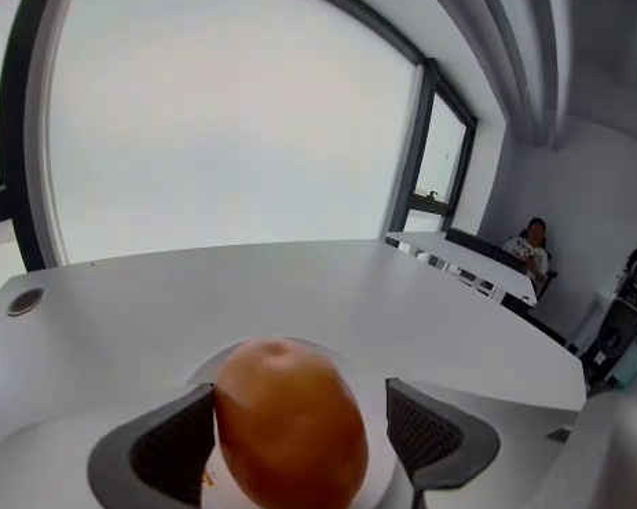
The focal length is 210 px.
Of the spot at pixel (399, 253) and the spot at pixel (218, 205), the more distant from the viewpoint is the spot at pixel (218, 205).
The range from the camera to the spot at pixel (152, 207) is 0.548 meters.
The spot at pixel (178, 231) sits 0.625 meters from the camera.
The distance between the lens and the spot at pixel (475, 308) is 0.346 meters.
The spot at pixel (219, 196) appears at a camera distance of 0.676 meters.
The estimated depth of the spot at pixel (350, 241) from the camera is 0.561 meters.
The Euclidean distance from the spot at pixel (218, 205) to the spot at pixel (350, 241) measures 0.474 meters.
